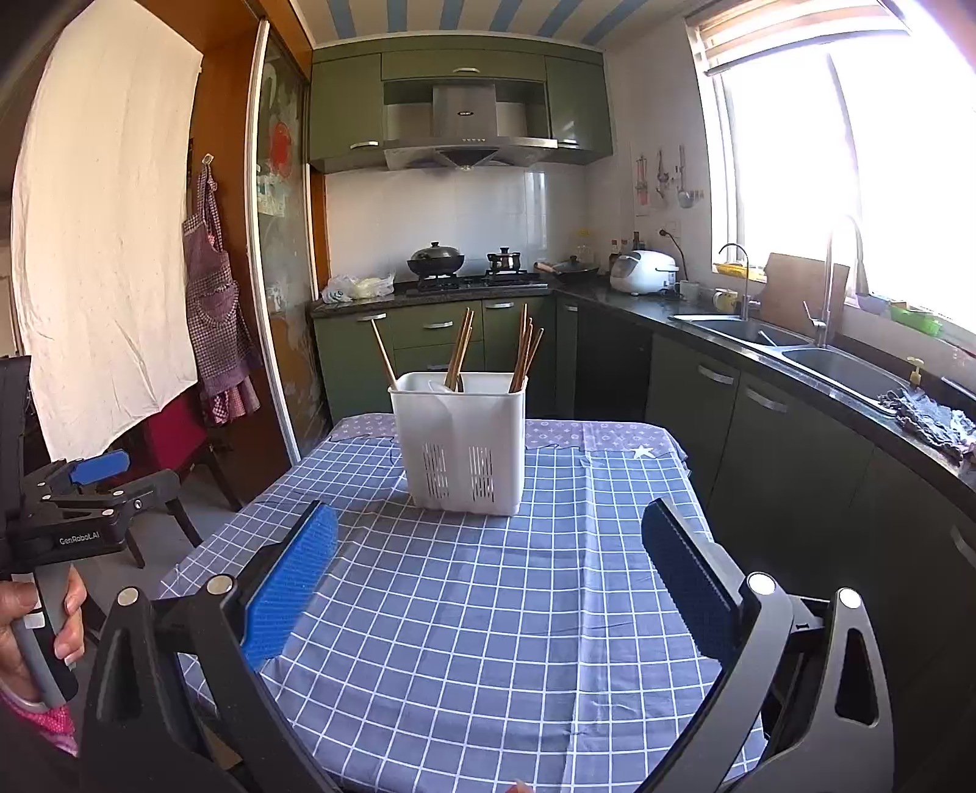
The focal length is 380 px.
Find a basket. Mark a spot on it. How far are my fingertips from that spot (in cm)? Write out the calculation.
Where the fingertips would meet: pixel (488, 506), depth ≈ 12.9 cm
Basket: pixel (462, 444), depth ≈ 40.1 cm
Forward = object depth − fingertip depth = 40.1 − 12.9 = 27.2 cm
Right of the fingertips ≈ -2.5 cm
Down from the fingertips ≈ 0.8 cm
Straight-line distance = √(forward² + right² + down²) = √(27.2² + (-2.5)² + 0.8²) = 27.3 cm
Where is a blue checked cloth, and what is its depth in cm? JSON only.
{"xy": [459, 651], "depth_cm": 26.7}
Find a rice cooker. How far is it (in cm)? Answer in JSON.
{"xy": [638, 271], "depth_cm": 154.9}
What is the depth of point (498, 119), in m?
1.948
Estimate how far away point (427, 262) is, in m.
1.913
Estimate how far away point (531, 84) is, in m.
1.604
